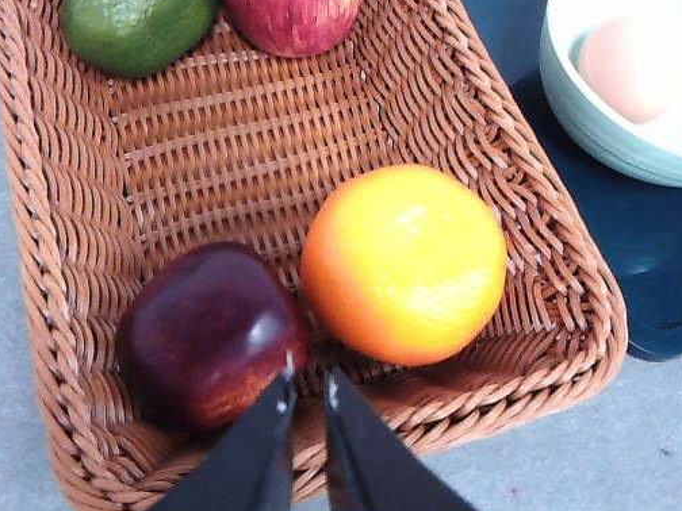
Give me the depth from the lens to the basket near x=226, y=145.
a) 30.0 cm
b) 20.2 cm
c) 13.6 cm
a)
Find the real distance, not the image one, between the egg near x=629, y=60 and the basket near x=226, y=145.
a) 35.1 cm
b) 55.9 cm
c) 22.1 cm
c)
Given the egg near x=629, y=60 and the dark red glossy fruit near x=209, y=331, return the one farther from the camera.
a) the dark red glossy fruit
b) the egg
b)
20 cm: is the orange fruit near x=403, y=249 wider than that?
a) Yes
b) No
b)
